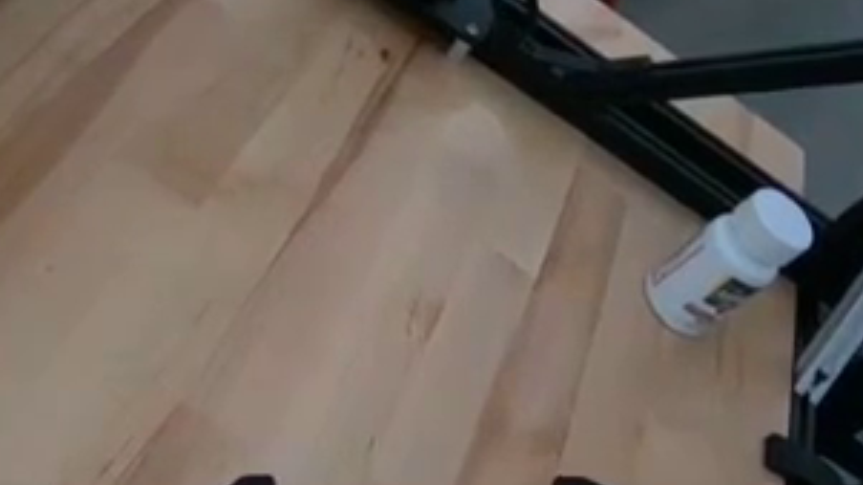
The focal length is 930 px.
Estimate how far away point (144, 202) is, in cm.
46.1
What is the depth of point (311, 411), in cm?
44.2
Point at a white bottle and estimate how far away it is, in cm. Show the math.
Position in the image: (738, 256)
Edges: (656, 314), (799, 208)
Apparent size = √((799 − 656)² + (314 − 208)²) = 178 px
Physical size ≈ 10.2 cm
Distance = focal length × physical size / apparent size = 930 × 10.2 / 178 = 53.3 cm
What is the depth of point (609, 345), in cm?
56.2
